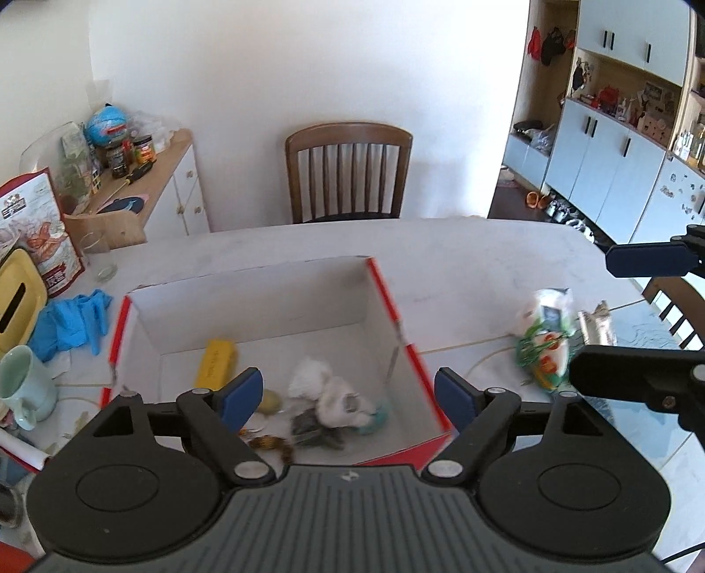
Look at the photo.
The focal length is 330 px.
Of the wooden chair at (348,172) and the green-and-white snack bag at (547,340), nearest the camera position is the green-and-white snack bag.
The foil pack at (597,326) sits 37.4 cm from the camera.
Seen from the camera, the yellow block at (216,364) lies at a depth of 33.7 cm.
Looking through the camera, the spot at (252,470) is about 6.0 cm away.
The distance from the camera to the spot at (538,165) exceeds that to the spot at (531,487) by 236.5 cm.
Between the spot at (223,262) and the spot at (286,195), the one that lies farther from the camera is the spot at (286,195).
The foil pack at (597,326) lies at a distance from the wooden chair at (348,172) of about 100.4 cm.
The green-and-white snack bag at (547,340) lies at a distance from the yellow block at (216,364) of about 38.8 cm.
